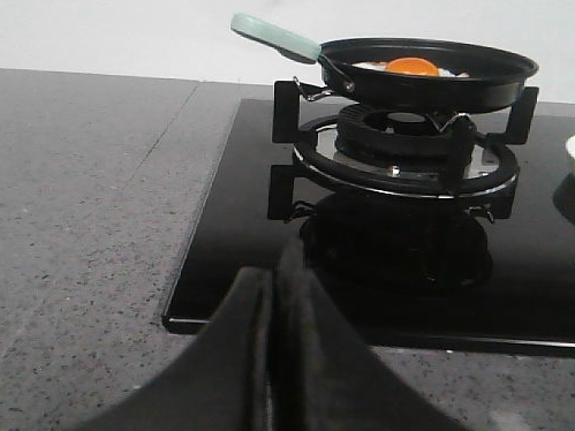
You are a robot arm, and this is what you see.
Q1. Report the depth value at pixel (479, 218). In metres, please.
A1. Close to 0.371 metres.

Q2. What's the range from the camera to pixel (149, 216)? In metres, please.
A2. It's roughly 0.356 metres from the lens.

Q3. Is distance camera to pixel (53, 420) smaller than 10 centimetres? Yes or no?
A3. No.

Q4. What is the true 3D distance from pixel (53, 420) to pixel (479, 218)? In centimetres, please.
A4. That's roughly 27.5 centimetres.

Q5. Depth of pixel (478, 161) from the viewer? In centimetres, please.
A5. 45.3 centimetres.

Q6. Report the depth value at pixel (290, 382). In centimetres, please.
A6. Around 9.4 centimetres.

